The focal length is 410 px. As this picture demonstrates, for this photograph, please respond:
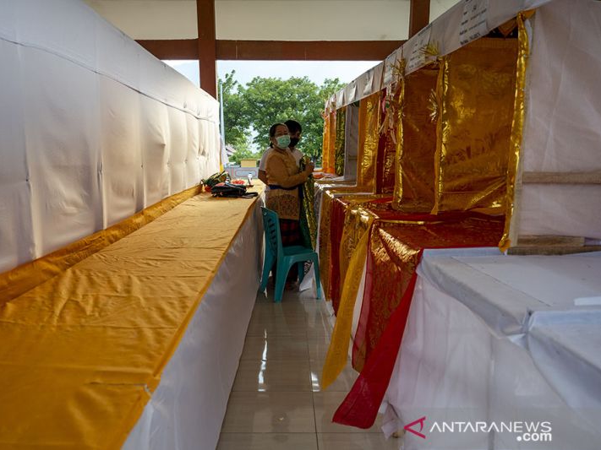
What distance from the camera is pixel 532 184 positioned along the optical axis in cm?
142

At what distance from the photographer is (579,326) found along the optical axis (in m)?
0.89

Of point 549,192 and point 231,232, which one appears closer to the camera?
point 549,192

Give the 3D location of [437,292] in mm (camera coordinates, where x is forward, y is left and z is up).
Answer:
(1417, -472, -234)

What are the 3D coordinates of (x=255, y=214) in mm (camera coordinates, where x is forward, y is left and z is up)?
(3587, 395, 96)

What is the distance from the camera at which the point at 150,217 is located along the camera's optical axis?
2.68 m

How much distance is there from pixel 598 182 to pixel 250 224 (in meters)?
2.27

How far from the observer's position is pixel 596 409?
725 millimetres

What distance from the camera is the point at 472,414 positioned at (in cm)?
124

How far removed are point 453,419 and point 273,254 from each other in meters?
2.16

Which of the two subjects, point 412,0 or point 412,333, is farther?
point 412,0

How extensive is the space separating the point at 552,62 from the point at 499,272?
723 millimetres

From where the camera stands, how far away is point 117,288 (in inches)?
55.7

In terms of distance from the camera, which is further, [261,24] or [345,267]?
[261,24]

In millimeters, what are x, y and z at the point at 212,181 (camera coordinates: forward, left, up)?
(4540, 980, 489)

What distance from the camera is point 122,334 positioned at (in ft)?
3.49

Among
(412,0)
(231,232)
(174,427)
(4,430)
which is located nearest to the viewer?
(4,430)

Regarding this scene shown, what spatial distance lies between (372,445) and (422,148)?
5.26ft

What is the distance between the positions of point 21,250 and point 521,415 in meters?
1.61

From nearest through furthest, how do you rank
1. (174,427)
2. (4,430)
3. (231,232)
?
(4,430) < (174,427) < (231,232)

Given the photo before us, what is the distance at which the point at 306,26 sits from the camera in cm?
635

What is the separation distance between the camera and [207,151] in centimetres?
497

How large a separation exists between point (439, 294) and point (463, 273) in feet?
0.61
